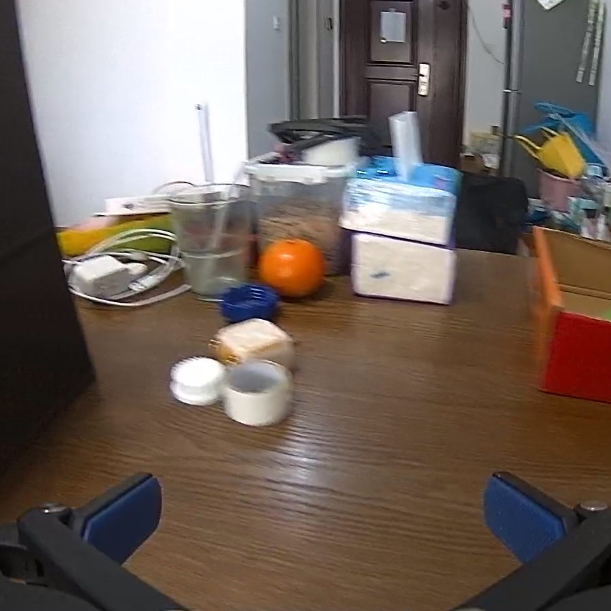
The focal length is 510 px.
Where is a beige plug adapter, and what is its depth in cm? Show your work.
Pixel: (256, 341)
Edges: (213, 339), (295, 346)
Size in pixels = sqrt((295 - 213)**2 + (346 - 339)**2) = 82 px
Actual size ~ 6.4 cm
Distance from the camera = focal length * actual size / size in pixels = 510 * 6.4 / 82 = 39.8 cm
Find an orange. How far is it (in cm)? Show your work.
Pixel: (291, 266)
Edges: (266, 247), (319, 288)
Size in pixels = sqrt((319 - 266)**2 + (288 - 247)**2) = 67 px
Actual size ~ 6.9 cm
Distance from the camera = focal length * actual size / size in pixels = 510 * 6.9 / 67 = 52.5 cm
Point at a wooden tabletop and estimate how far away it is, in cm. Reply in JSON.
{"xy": [381, 442], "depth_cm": 32.9}
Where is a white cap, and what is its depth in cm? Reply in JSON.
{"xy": [196, 380], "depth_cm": 36.2}
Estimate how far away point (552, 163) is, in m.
2.411
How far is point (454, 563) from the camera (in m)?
0.243
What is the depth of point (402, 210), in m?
0.465
